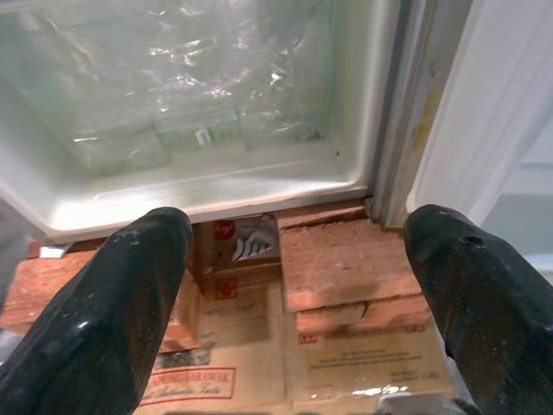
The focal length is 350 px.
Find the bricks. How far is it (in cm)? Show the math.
Location: (346, 258)
Edges: (342, 222), (354, 302)
Span in the image = √((354 - 342)² + (302 - 222)²) = 81 px
Physical span ≈ 10.1 cm
Distance = focal length × physical span / span in the image = 350 × 10.1 / 81 = 43.6 cm
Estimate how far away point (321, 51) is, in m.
0.39
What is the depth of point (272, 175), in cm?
45.2
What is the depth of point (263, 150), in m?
0.48
